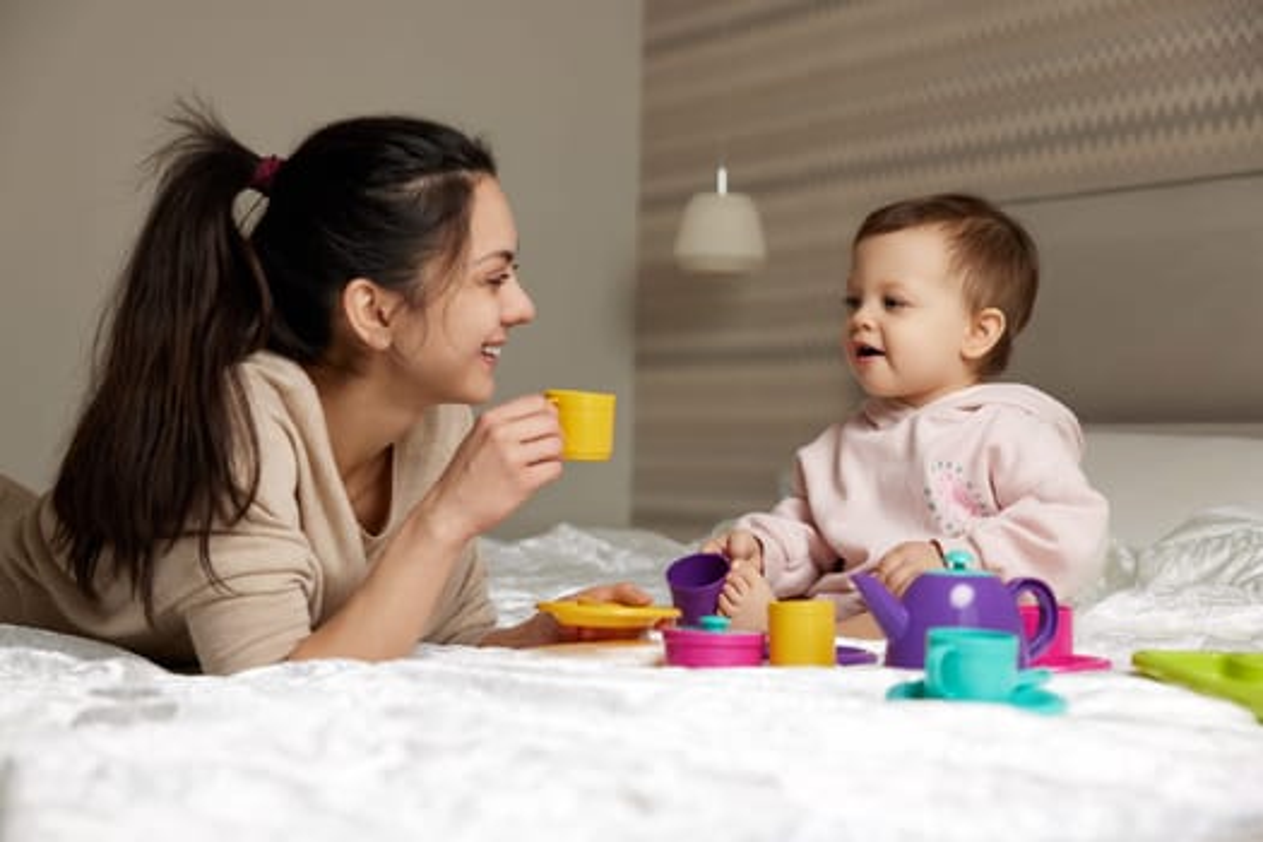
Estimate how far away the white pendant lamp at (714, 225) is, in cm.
413.3
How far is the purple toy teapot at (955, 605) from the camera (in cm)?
153.8
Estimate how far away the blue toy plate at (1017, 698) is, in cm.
129.2
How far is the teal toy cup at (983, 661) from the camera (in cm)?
127.1
